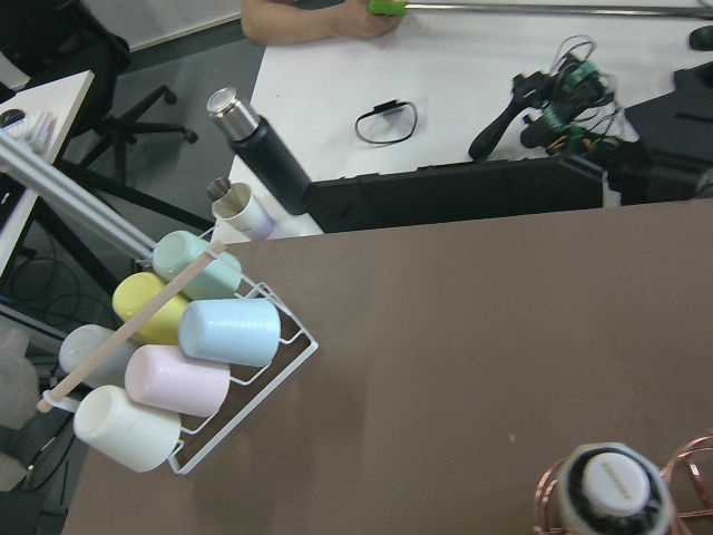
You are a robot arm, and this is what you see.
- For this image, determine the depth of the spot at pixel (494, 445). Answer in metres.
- 0.514 m
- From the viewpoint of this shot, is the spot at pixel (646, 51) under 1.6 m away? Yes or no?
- Yes
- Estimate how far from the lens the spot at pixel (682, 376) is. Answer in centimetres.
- 48.9 cm
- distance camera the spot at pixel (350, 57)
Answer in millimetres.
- 1057 mm
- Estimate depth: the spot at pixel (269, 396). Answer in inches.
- 24.6 in
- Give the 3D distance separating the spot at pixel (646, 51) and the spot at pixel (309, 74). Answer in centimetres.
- 61.7 cm
